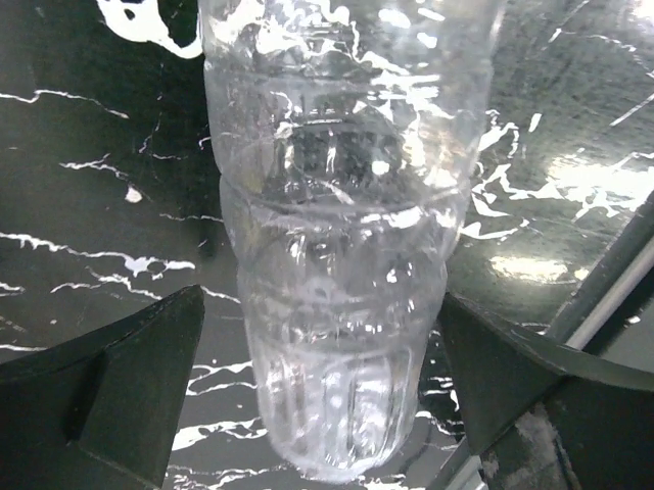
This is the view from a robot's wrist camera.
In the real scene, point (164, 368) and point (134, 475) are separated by 3 cm, point to point.
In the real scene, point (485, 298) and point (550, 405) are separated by 11 cm, point to point.
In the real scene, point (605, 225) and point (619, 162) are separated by 3 cm, point to point.
